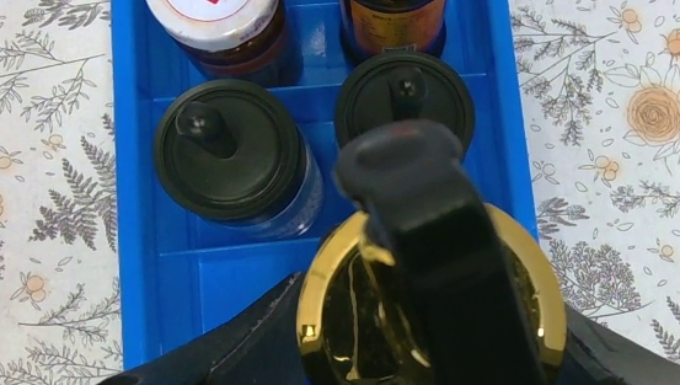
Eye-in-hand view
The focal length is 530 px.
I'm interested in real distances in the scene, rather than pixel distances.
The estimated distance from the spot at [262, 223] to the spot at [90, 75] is 198 millimetres.
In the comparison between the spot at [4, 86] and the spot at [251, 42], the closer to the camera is the spot at [251, 42].
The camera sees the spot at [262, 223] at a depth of 246 millimetres.
